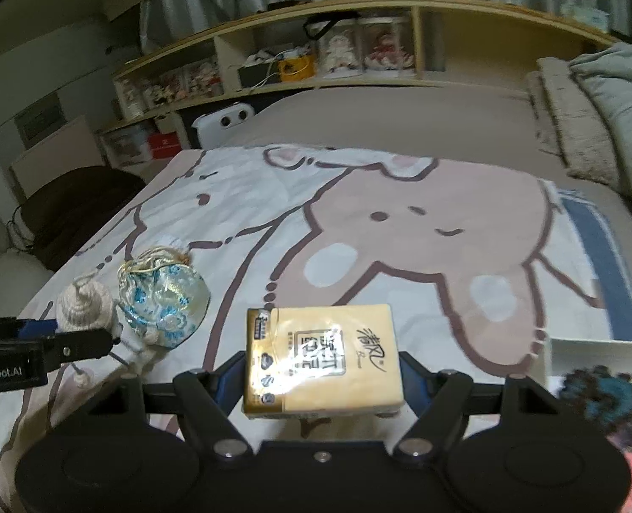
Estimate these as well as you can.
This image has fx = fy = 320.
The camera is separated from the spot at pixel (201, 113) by 47 in.
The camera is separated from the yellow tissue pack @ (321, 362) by 5 in.
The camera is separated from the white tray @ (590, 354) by 6 in.
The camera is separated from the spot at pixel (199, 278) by 12 in.
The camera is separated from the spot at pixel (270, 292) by 12 in.
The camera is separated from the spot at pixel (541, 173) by 18 in.
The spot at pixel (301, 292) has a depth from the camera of 12 in.
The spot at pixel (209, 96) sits 44 in from the camera.
